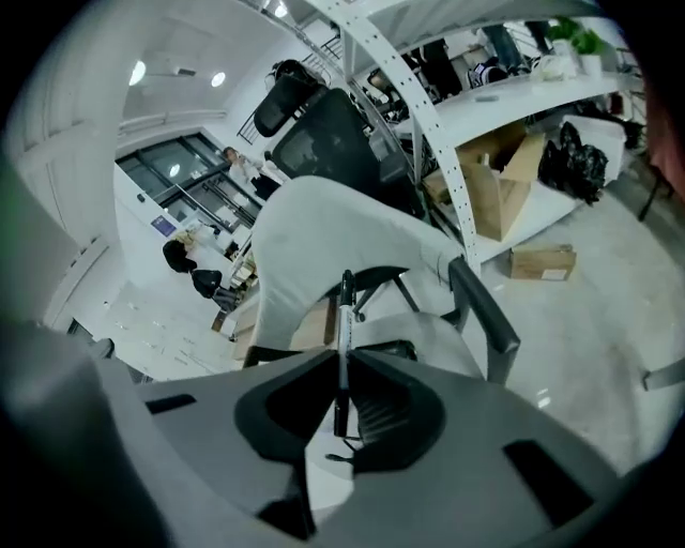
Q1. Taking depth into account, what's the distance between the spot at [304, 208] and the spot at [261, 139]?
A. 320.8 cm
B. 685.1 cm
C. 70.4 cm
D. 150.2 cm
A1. B

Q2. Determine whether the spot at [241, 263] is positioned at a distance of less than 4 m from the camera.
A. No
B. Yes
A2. B

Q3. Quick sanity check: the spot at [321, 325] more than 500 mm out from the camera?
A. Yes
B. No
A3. A

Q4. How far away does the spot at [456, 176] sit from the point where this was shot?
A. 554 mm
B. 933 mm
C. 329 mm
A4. C

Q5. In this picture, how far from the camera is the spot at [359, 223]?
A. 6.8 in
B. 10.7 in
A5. B

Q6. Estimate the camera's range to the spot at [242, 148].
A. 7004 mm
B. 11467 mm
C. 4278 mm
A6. C

